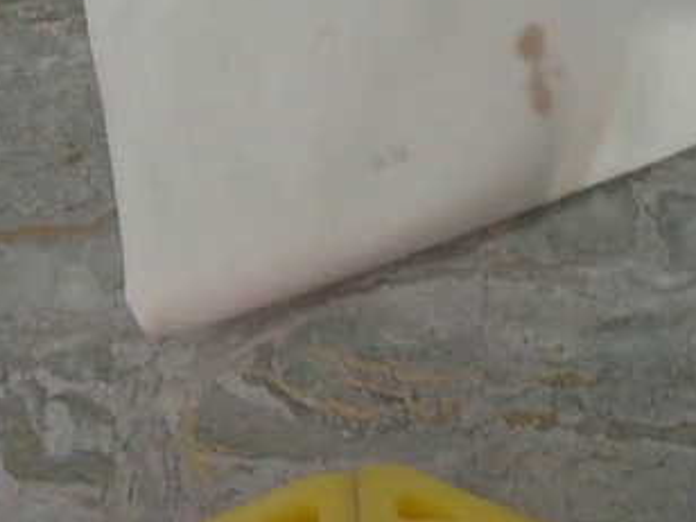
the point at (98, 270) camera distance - 181 mm.
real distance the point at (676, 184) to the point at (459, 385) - 51 mm.
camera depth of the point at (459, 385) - 157 mm.
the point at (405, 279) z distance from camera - 162 mm.
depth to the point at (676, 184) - 150 mm.
